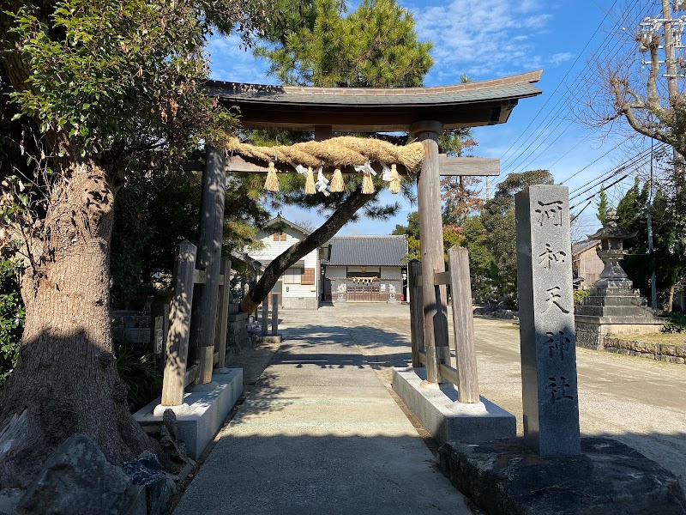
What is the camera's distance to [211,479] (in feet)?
11.5

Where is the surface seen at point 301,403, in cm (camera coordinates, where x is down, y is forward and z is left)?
(188, 593, 54)

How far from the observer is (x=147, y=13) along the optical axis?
318cm

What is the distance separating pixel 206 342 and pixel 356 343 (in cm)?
804

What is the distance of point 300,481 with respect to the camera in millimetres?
3469

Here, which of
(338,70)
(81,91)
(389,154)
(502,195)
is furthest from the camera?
(502,195)

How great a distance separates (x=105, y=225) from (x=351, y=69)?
6.62 metres

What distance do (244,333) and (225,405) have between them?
6.57 m

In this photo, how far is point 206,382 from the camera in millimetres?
5289

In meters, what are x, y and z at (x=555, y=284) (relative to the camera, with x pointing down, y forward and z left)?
(0.19, 3.31, -1.53)

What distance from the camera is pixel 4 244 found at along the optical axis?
12.0 ft

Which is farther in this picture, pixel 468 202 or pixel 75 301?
pixel 468 202

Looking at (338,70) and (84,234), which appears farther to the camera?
(338,70)

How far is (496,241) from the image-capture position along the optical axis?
918 inches

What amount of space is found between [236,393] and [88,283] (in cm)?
303

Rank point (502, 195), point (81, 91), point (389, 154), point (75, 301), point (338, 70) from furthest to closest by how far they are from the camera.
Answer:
point (502, 195)
point (338, 70)
point (389, 154)
point (75, 301)
point (81, 91)

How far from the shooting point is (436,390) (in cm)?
522

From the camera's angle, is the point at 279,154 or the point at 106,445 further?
the point at 279,154

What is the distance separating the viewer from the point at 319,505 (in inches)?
121

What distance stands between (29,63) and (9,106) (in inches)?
41.2

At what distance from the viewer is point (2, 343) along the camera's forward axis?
156 inches

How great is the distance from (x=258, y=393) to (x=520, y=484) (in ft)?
14.7

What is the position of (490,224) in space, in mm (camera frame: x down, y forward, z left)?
(-1865, 25969, -8356)
